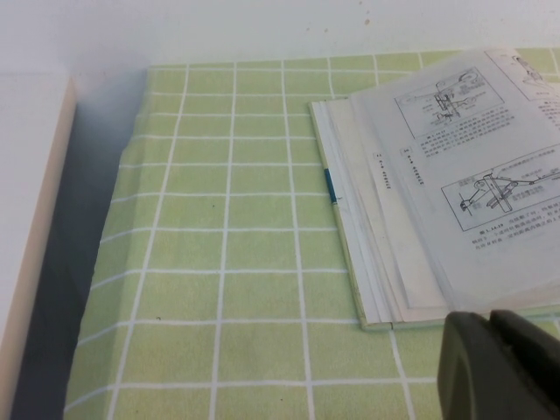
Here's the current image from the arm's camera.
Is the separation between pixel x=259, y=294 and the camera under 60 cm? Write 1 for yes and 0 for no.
1
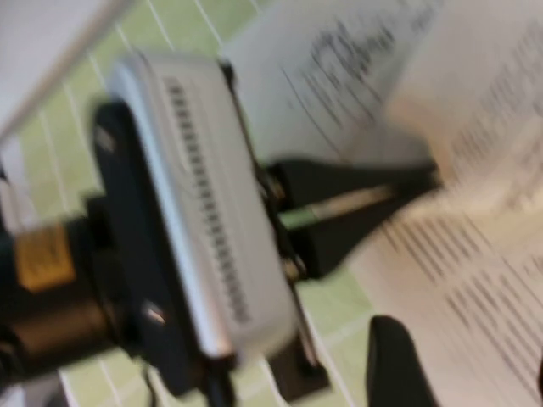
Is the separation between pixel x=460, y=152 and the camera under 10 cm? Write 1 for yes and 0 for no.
0
